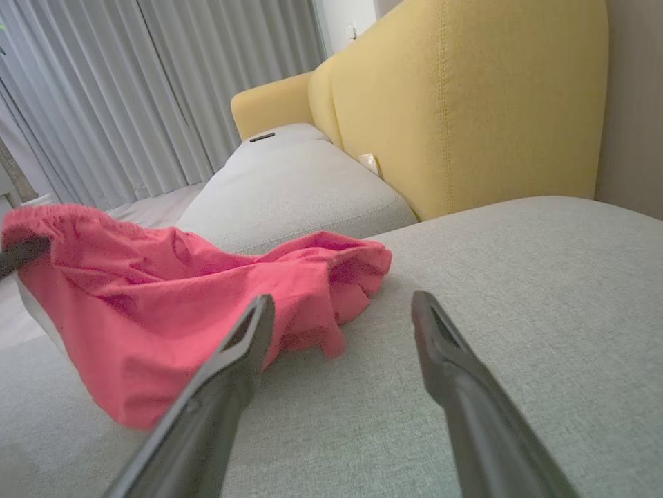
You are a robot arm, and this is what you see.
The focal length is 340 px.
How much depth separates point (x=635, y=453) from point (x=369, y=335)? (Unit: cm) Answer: 11.2 centimetres
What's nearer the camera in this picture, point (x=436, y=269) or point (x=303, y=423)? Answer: Point (x=303, y=423)
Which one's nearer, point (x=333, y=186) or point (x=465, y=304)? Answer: Point (x=465, y=304)
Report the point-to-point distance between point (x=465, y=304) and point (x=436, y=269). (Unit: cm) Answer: 6.3 centimetres
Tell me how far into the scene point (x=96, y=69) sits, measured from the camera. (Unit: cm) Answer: 317.9 centimetres
